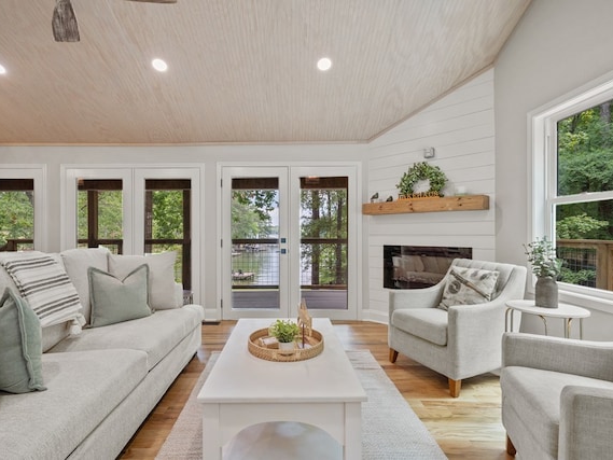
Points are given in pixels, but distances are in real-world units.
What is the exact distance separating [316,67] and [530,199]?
2208mm

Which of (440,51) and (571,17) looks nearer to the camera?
(571,17)

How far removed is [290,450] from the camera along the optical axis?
1.65 meters

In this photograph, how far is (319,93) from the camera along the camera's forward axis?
3396mm

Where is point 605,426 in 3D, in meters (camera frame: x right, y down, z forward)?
(0.94, 0.62, 1.06)

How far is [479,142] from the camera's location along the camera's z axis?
3236 millimetres

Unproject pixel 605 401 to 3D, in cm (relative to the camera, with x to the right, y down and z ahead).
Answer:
(94, 54, 107)

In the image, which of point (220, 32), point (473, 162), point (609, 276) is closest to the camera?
point (609, 276)

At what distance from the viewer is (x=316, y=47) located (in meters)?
2.90

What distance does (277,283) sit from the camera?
13.7 ft

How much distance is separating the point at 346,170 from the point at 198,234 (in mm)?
2075

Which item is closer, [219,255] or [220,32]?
[220,32]

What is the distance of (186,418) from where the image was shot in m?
1.95

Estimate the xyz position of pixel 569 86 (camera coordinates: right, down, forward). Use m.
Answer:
(1.85, -1.01, 2.37)

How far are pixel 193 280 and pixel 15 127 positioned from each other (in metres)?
2.83

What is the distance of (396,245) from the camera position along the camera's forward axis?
3.92 meters

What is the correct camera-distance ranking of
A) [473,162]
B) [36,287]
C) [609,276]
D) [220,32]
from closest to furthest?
[36,287]
[609,276]
[220,32]
[473,162]

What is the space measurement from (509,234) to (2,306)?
11.6 feet

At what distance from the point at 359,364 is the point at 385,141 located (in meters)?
2.60

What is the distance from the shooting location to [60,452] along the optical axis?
110 centimetres

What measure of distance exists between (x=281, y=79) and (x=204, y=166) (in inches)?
62.3

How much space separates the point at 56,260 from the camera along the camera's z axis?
209 cm

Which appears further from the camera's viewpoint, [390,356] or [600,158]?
[390,356]
